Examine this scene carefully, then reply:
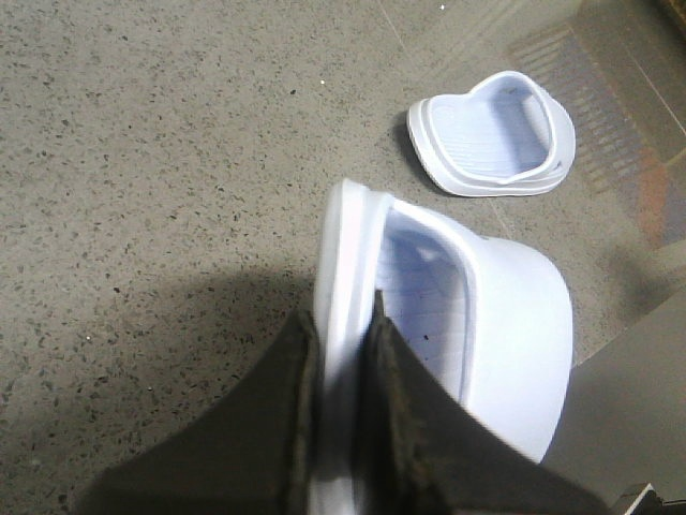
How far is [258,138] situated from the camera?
312 millimetres

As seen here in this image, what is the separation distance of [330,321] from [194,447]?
5.5 cm

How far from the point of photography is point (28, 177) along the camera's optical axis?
224 mm

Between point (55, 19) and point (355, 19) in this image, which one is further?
point (355, 19)

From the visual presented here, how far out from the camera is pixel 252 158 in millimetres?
302

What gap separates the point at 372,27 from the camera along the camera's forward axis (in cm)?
45.8

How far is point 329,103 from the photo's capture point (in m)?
0.370

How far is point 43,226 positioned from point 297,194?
134 millimetres

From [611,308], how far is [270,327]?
33.9 cm

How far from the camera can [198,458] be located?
0.062 metres

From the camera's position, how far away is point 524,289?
17.6 centimetres

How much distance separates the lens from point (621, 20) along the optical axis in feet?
3.407

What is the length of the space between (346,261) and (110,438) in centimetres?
13.2

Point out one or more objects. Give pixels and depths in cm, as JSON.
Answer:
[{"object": "pale lavender-blue foam slipper", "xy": [504, 323], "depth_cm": 16.4}]

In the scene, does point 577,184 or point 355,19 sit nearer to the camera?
point 355,19

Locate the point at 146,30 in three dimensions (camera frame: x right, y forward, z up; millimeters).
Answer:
(-113, 303, 116)

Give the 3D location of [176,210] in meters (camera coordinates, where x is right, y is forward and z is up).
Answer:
(-0.082, 0.256, 0.011)
